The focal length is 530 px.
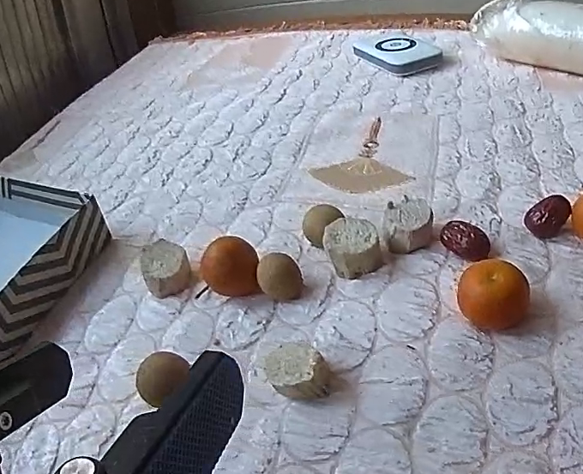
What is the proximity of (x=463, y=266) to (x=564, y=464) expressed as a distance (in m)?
0.126

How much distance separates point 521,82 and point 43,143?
1.651ft

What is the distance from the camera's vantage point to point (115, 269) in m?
0.335

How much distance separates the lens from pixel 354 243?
0.918 feet

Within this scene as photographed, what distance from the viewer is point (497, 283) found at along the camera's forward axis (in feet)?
0.732

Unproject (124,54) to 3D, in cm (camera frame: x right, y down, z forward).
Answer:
(-31.2, -30.8, 87.0)

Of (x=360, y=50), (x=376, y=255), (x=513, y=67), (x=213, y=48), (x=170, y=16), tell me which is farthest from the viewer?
(x=170, y=16)

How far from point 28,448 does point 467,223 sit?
0.884ft

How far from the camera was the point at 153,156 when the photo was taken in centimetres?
44.9

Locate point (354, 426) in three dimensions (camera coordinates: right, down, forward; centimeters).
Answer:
(2.3, 8.0, 21.4)

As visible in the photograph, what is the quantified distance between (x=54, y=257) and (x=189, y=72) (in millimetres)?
360

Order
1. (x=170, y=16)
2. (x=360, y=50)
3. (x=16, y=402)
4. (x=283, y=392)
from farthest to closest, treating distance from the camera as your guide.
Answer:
1. (x=170, y=16)
2. (x=360, y=50)
3. (x=283, y=392)
4. (x=16, y=402)

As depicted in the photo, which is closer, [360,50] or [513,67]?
[513,67]

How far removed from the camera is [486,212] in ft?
0.991

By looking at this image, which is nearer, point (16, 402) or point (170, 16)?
point (16, 402)

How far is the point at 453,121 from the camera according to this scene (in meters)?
0.398

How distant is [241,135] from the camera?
445mm

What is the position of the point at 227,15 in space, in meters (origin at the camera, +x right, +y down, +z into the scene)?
(-0.133, -0.389, 0.893)

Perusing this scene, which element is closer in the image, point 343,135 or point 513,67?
point 343,135

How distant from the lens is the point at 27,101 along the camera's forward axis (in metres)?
0.697

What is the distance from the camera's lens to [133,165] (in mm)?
446

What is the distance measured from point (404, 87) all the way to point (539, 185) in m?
0.193

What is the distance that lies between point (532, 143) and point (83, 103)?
52.5 cm
